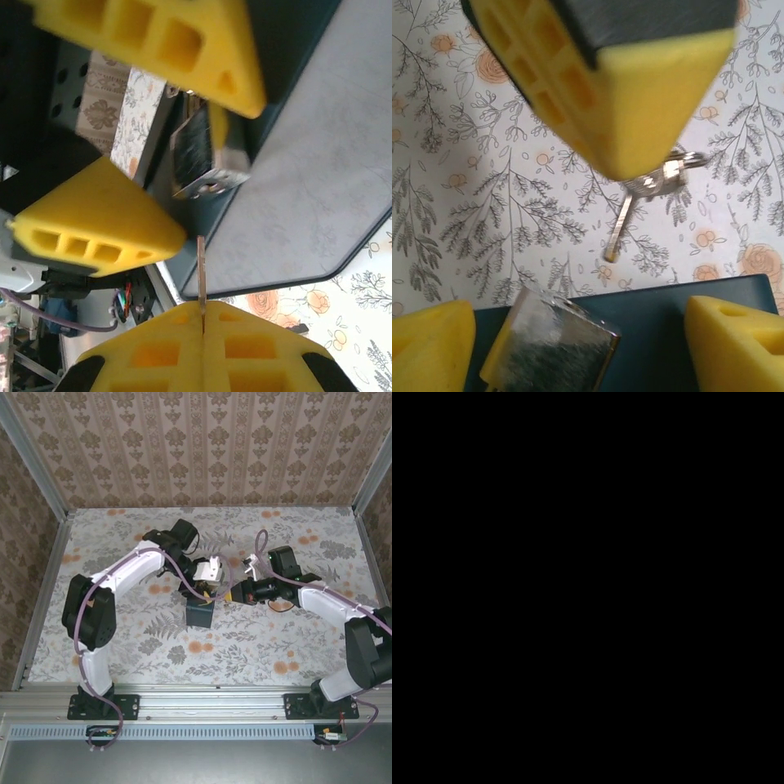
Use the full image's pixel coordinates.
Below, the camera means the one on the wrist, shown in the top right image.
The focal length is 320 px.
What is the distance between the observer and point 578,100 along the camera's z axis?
0.07 meters

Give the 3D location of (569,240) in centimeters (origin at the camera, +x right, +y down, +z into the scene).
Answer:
(-1.3, 3.2, 22.7)

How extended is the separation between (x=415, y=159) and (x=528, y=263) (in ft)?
0.40

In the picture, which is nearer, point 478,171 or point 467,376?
point 467,376

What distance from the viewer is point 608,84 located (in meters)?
0.06

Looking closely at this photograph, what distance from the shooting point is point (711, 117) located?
0.25 meters

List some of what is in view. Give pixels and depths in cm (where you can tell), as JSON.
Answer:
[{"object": "dark box", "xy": [659, 317], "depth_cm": 10.6}, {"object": "floral table", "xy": [407, 163], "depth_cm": 24.3}, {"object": "key", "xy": [618, 230]}, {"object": "padlock", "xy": [550, 347], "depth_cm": 9.0}]

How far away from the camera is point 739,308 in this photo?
0.08 m

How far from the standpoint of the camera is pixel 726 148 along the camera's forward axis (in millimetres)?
245

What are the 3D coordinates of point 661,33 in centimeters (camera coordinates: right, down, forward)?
(1.4, -3.1, 6.1)

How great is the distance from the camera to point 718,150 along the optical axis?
245 millimetres

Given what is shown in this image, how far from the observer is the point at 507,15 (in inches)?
2.85

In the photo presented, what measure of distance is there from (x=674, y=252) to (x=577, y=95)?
17.6 centimetres

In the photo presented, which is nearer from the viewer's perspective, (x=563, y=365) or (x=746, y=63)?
(x=563, y=365)

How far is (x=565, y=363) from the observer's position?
0.290 ft

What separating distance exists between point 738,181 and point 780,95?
83 millimetres

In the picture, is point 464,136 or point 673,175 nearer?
point 673,175

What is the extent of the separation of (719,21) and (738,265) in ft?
0.63
